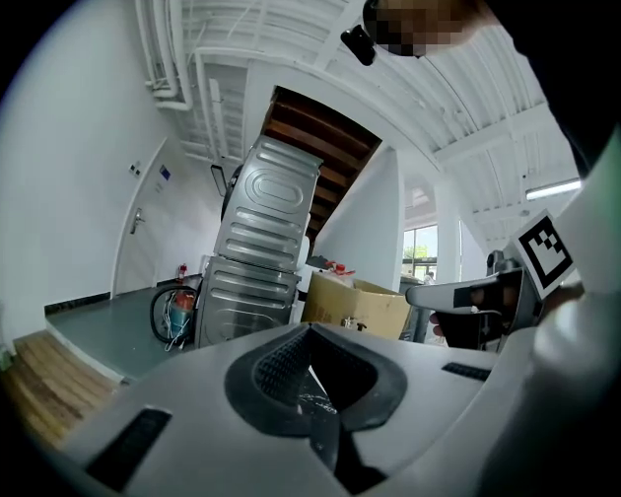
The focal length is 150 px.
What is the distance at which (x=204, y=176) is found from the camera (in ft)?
8.344

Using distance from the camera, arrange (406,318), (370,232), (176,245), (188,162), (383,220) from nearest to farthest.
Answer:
(406,318), (383,220), (370,232), (188,162), (176,245)

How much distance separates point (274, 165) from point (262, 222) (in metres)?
0.380

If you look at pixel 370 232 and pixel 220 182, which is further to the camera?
pixel 220 182

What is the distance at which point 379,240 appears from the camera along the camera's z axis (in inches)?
53.18

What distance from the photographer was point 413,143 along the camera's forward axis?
1167 millimetres

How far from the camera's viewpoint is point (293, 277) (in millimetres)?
846

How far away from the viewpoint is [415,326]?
1.345 meters

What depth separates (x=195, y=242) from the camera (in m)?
2.996

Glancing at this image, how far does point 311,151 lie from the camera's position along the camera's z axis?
5.047 ft

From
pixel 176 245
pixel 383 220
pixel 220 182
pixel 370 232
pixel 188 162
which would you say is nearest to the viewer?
pixel 383 220

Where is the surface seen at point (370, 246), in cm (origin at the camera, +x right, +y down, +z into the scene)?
(60.9, -2.6, 145.9)

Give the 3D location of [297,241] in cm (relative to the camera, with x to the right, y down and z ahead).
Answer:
(-7.9, -4.4, 87.4)

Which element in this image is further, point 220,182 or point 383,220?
point 220,182

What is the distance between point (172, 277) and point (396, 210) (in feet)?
12.281

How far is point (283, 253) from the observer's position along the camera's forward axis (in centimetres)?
83.4

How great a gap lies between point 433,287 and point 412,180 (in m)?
2.422

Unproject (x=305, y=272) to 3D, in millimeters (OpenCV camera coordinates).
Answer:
(-56, 251, 1525)

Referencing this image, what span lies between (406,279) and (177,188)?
340.1 centimetres

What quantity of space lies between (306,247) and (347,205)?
4.673ft

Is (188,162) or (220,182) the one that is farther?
(220,182)

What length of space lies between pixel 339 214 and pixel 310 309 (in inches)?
63.48

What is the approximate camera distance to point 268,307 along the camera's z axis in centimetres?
77.9
